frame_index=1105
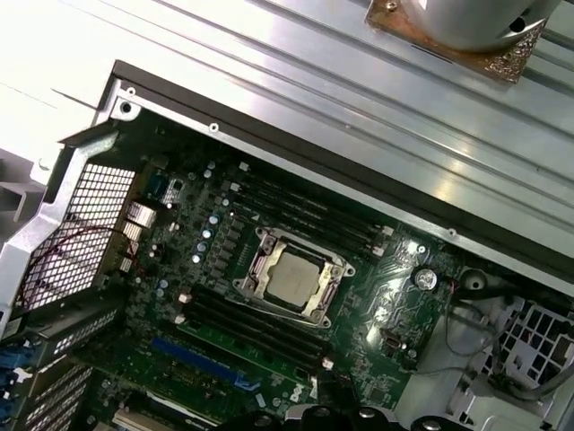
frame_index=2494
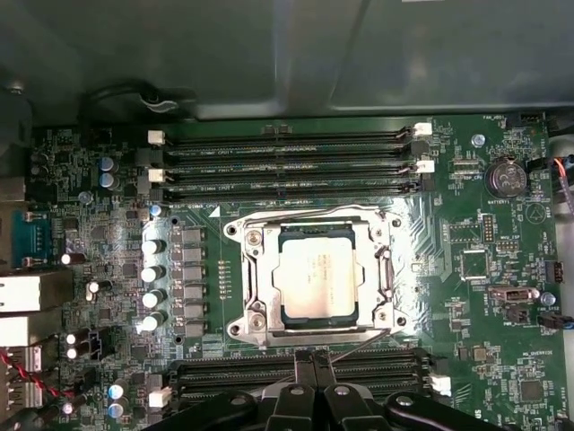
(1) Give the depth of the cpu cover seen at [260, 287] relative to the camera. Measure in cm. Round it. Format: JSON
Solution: {"value_cm": 19}
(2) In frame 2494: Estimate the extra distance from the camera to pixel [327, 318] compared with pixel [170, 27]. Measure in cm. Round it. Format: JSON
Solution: {"value_cm": 7}
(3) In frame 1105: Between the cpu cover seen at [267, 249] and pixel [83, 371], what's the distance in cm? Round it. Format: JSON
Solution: {"value_cm": 22}
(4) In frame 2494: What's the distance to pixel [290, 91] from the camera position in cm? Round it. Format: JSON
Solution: {"value_cm": 18}
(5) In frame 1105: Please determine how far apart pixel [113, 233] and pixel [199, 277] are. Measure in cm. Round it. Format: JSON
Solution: {"value_cm": 9}
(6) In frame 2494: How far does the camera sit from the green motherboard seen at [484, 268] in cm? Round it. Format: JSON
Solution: {"value_cm": 21}
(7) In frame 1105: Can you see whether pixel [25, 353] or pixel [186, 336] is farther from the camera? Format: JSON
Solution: {"value": "pixel [186, 336]"}
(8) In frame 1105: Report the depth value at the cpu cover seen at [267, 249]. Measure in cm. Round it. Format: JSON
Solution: {"value_cm": 34}
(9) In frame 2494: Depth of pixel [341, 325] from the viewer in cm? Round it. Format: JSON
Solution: {"value_cm": 20}
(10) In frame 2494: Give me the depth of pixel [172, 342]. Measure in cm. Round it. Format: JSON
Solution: {"value_cm": 20}
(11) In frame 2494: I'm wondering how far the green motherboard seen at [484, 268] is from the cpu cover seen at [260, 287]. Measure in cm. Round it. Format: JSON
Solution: {"value_cm": 13}
